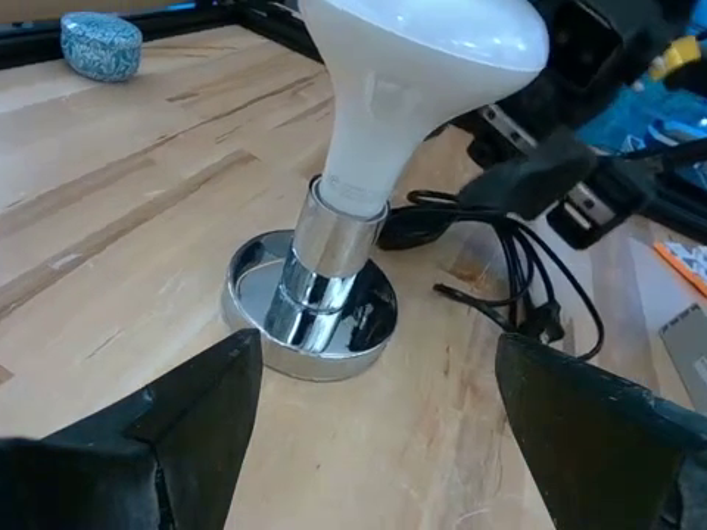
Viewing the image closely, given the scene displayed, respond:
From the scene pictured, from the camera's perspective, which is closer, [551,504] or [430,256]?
[551,504]

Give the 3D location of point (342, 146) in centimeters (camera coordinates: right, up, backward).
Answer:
(-0.5, 5.0, -20.0)

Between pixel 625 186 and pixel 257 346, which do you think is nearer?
pixel 257 346

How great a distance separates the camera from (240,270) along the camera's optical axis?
10.24 inches

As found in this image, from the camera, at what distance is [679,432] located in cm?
6.4

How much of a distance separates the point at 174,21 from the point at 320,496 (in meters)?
0.552

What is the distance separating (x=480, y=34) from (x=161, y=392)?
0.140 metres

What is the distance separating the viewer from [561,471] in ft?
0.270

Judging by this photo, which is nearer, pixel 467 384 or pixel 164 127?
pixel 467 384

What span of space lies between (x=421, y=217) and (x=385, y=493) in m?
0.203

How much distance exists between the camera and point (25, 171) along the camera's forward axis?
0.283m

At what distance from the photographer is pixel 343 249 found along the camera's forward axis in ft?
0.765

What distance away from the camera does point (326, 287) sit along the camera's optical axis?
24.6 cm

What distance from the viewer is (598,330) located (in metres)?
0.362

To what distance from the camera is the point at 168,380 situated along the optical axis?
0.250ft

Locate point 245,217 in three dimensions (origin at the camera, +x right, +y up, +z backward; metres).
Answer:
(-0.074, 0.033, -0.322)

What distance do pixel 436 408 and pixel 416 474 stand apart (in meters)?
0.042
